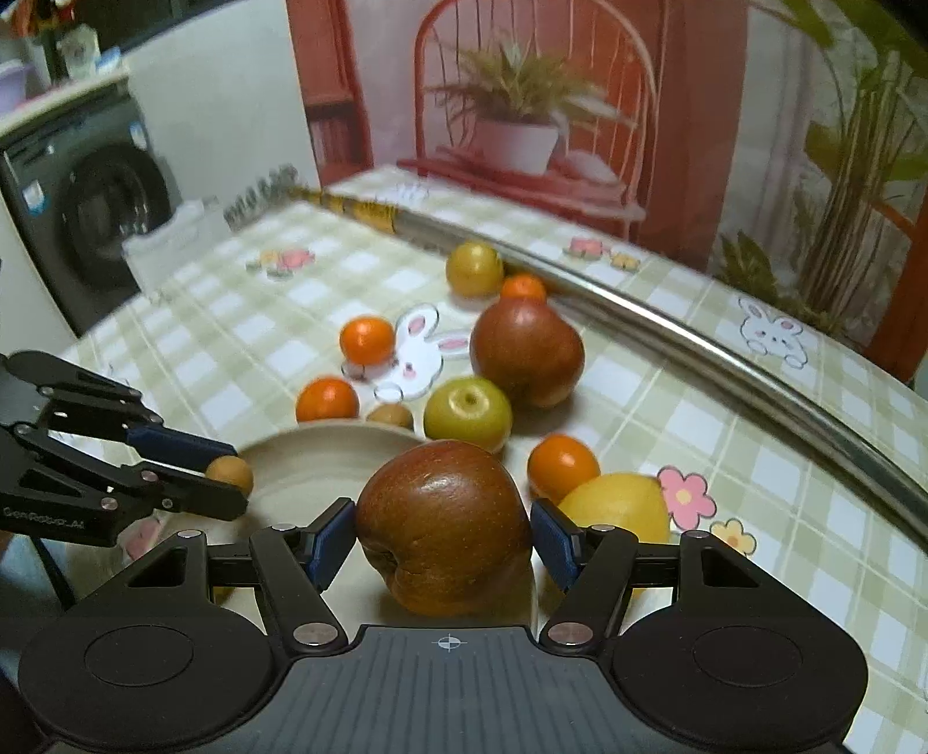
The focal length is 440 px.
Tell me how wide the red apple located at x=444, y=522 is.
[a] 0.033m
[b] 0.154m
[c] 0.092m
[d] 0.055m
d
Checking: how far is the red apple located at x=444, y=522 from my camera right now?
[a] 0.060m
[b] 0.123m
b
